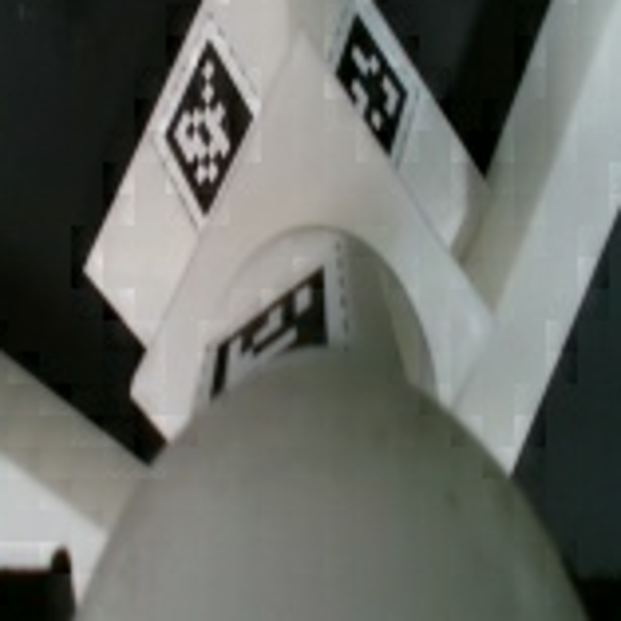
Who is nearer to the camera, the point near (314, 579) or the point at (132, 298)?
The point near (314, 579)
Depth reading at the point at (187, 310)? A rough figure will do.
About 14 cm
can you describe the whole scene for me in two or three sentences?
a smooth, rounded grey object fills the bottom middle of the view, in front of a white piece with an arched opening. black and white square markers are stuck on white surfaces behind it, and the background is mostly dark. the picture is a bit blurry and blocky.
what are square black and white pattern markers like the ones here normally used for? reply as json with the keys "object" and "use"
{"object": "black and white pattern marker", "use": "letting a camera identify and track position and orientation"}
What's the depth to the point at (235, 49)? A rough figure will do.
About 16 cm
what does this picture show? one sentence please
it's a blurry close-up of a rounded grey object in front of white parts with black and white pattern markers on them, against a dark background.
